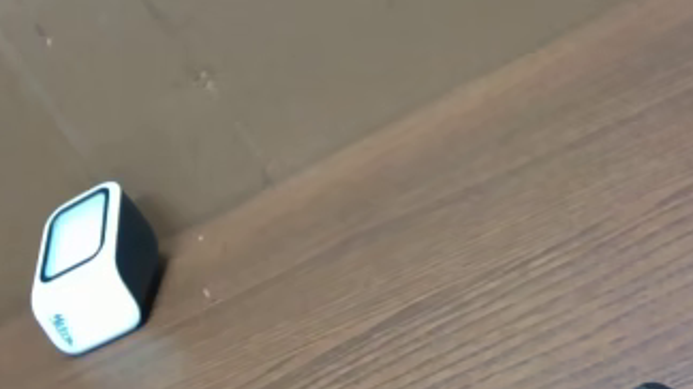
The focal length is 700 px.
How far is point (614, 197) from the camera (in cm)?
38.6
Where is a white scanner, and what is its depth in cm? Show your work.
Position in the image: (93, 270)
Endpoints: (31, 300), (155, 238)
Size in pixels = √((155 − 31)² + (300 − 238)²) = 139 px
True size ≈ 11.8 cm
Distance from the camera = focal length × true size / size in pixels = 700 × 11.8 / 139 = 59.4 cm
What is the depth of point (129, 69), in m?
0.629
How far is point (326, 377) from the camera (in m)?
0.397
